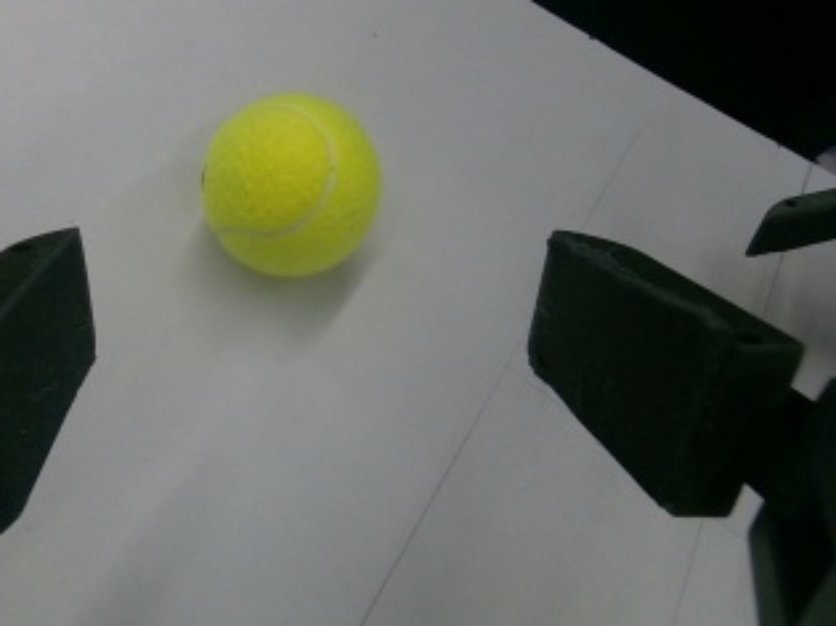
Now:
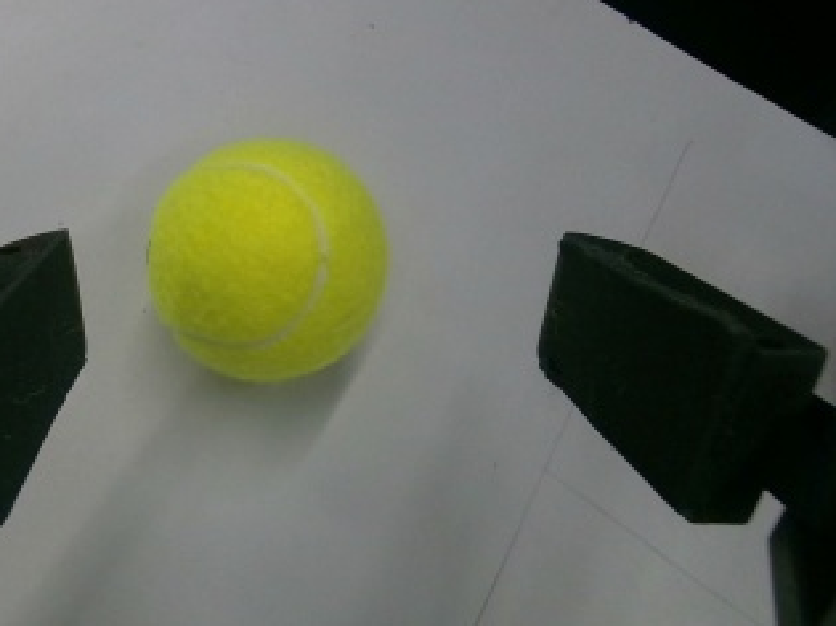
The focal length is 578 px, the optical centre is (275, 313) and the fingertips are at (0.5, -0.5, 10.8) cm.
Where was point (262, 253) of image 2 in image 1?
[289, 162]
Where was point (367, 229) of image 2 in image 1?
[366, 155]
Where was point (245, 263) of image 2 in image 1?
[277, 169]
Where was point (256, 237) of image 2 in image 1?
[285, 151]
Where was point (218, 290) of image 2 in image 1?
[258, 189]
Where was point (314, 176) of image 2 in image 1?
[327, 113]
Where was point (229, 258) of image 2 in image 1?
[266, 166]
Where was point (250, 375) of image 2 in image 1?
[273, 267]
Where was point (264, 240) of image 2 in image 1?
[291, 153]
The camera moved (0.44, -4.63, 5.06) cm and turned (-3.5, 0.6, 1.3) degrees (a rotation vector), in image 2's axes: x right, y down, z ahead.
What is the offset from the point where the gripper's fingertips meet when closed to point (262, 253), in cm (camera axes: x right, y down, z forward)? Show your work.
In image 1: (289, 162)
Lens distortion: small
With the camera's turn undone = (289, 162) rotated by (3.5, -0.6, -1.3) degrees = (279, 123)
Shift in y = 123 - 253 = -130 px
Pixels from centre = 123 - 313 = -190 px
Depth = (focal length × move down - pixels from centre × move ahead) / shift = (578 × (-4.63) - (-190) × 5.06) / (-130) = (-2676.14 - (-961.4)) / (-130) = -1714.74 / (-130) = 13.2 cm
Right of the camera = (x - centre x) × depth / focal length = (262 - 275) × 13.2 / 578 = -0.3 cm
Down from the camera = (y - centre y) × depth / focal length = (253 - 313) × 13.2 / 578 = -1.4 cm
Offset = (right, down, depth) - fingertips = (-0.3, -1.4, 13.2) - (0.5, -0.5, 10.8) = (-0.8, -0.9, 2.4) cm
Between the fingers? no
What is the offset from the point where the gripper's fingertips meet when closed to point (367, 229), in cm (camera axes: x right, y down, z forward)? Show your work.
In image 1: (366, 155)
Lens distortion: small
With the camera's turn undone = (366, 155) rotated by (3.5, -0.6, -1.3) degrees = (357, 115)
Shift in y = 115 - 229 = -114 px
Pixels from centre = 115 - 313 = -198 px
Depth = (focal length × move down - pixels from centre × move ahead) / shift = (578 × (-4.63) - (-198) × 5.06) / (-114) = (-2676.14 - (-1001.88)) / (-114) = -1674.26 / (-114) = 14.7 cm
Right of the camera = (x - centre x) × depth / focal length = (367 - 275) × 14.7 / 578 = 2.3 cm
Down from the camera = (y - centre y) × depth / focal length = (229 - 313) × 14.7 / 578 = -2.1 cm
Offset = (right, down, depth) - fingertips = (2.3, -2.1, 14.7) - (0.5, -0.5, 10.8) = (1.8, -1.6, 3.9) cm
Between the fingers? no
